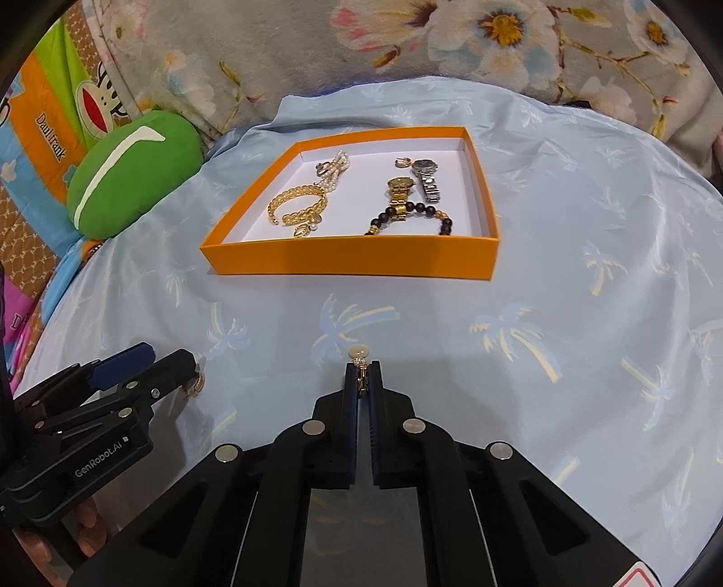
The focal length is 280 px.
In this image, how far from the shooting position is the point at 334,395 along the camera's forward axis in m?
0.097

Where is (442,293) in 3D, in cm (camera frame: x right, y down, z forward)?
(4.5, -0.6, 15.5)

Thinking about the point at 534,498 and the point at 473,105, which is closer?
the point at 534,498

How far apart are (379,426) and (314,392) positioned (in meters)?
0.059

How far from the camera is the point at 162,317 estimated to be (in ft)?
0.625

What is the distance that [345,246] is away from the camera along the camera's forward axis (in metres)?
0.158

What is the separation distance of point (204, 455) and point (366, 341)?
0.109 metres

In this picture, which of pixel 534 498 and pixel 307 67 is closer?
pixel 534 498

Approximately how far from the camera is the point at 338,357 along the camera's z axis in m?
0.142

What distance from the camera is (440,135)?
0.860 ft

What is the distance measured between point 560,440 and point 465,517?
8.1 cm

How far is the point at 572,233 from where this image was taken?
164mm

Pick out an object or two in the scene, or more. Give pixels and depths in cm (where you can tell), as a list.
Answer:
- pale bead (359, 353): 13.8 cm
- gold cuff (296, 203): 25.4 cm
- dark bead bracelet (416, 215)
- small gold ring-shaped earring (197, 384)
- green cushion (136, 174)
- orange box (348, 260): 16.6 cm

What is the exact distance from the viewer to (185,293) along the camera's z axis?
20.3 cm

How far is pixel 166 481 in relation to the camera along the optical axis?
105mm

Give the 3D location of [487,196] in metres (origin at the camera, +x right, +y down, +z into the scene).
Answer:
(0.081, -0.070, 0.161)

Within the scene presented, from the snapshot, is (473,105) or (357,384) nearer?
(357,384)

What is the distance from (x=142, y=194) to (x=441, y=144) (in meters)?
0.528
